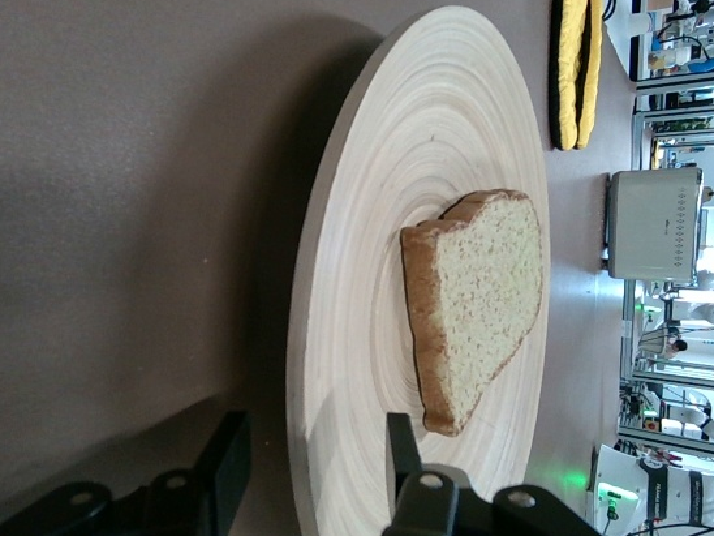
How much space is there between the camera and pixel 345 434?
0.635ft

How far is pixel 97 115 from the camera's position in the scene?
0.129 metres

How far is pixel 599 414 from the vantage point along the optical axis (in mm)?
1268

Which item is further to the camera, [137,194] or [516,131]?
[516,131]

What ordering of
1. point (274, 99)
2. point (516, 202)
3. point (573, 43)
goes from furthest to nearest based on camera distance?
point (573, 43) > point (516, 202) > point (274, 99)

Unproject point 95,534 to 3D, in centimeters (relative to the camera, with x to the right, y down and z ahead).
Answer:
(-5.5, 5.6, 10.4)

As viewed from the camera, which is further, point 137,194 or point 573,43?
point 573,43

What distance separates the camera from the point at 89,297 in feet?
0.424

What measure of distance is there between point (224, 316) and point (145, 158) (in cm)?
5.7

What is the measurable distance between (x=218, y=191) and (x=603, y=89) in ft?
3.582

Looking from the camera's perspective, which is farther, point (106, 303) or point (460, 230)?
point (460, 230)

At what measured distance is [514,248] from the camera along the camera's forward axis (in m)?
0.319

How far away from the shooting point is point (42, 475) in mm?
121

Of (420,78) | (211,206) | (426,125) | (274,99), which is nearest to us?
(211,206)

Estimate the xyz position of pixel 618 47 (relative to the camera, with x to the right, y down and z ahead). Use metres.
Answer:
(0.654, -0.552, 1.265)

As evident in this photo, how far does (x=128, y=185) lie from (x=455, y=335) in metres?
0.182

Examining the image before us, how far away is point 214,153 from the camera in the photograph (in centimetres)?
16.3

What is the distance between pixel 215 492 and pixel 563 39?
2.018ft

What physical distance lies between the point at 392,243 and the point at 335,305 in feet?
0.268

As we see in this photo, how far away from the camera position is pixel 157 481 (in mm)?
115

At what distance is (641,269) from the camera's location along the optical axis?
3.717 feet

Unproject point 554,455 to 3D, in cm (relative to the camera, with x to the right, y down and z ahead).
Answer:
(28.4, 27.0, 72.7)

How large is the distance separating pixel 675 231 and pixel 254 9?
45.54 inches
